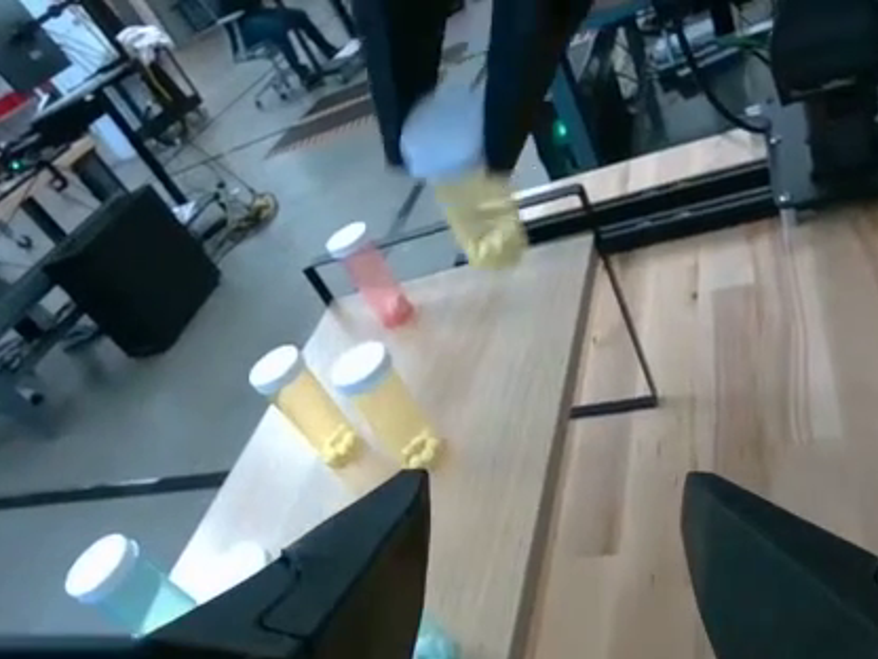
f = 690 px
Operator: Which sideways error, right or left from the camera's view, does the gripper have when the pink bottle @ 349,246 is the reference?
Robot: right
Operator: Scanning the photo bottom row first and moving up, which gets encountered later, the yellow bottle @ 283,381 or the pink bottle @ 349,246?
Robot: the pink bottle
